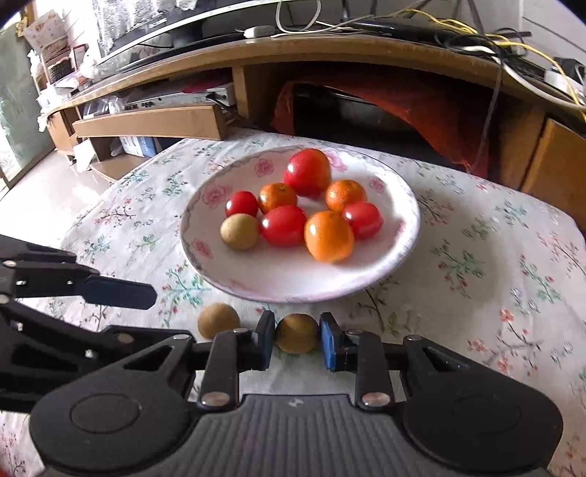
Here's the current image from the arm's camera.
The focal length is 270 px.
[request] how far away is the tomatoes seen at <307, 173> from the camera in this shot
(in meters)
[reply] 0.223 m
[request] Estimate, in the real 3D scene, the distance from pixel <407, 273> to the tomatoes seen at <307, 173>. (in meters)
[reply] 0.115 m
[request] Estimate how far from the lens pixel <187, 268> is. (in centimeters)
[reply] 21.2 cm
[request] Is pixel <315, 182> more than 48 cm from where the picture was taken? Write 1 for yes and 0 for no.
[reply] 0
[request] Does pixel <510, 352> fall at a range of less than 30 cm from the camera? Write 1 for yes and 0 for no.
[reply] 1
